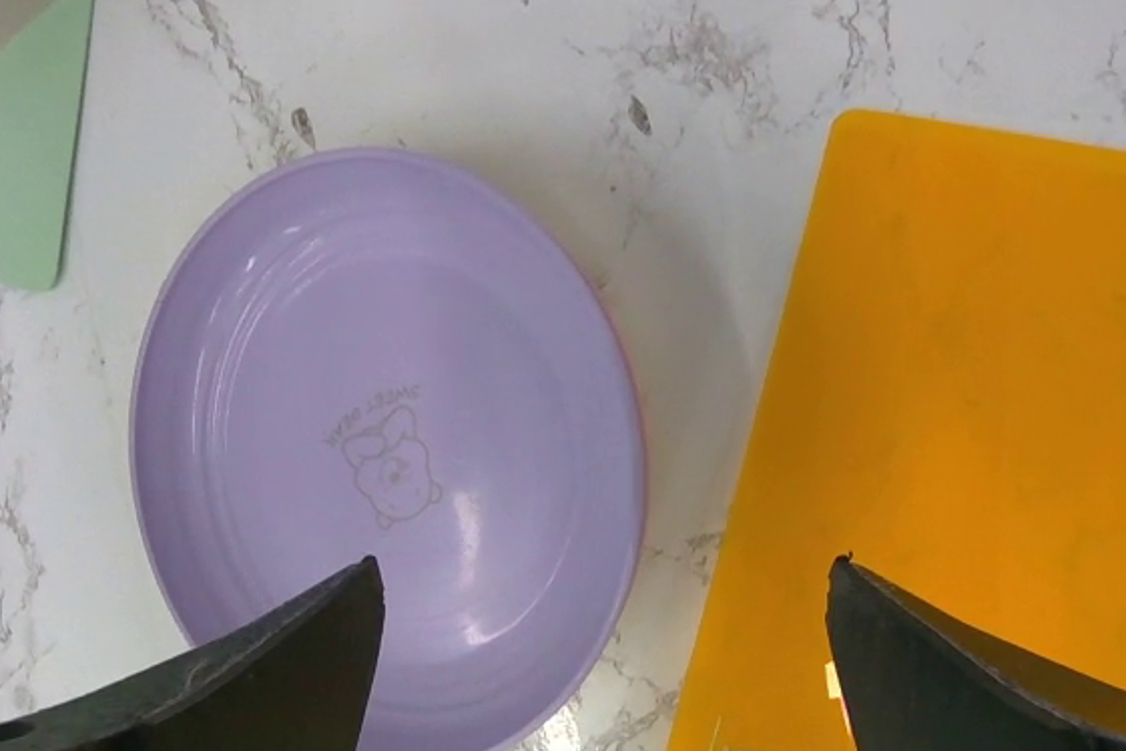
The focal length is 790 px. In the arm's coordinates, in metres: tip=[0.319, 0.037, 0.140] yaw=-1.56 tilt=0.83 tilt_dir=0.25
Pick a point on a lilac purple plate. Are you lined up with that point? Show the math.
Lilac purple plate: pixel (382, 370)
Spot straight below the gripper: (696, 510)
Error right in the picture ~ -0.111 m
Error up in the picture ~ 0.050 m
Picture right, in the arm's axes = (cos(yaw), sin(yaw)) = (cos(-1.56), sin(-1.56)) = (0.011, -1.000)
Picture up, in the arm's axes = (-sin(yaw), cos(yaw)) = (1.000, 0.011)
Move = error right * picture right + error up * picture up = -0.111 * (0.011, -1.000) + 0.050 * (1.000, 0.011) = (0.049, 0.112) m
Target = tip + move = (0.319, 0.037) + (0.049, 0.112) = (0.368, 0.149) m
Length of the move = sqrt(0.049**2 + 0.112**2) = 0.122 m
Lined up (within 0.02 m)? 0.122 >= 0.02, so no
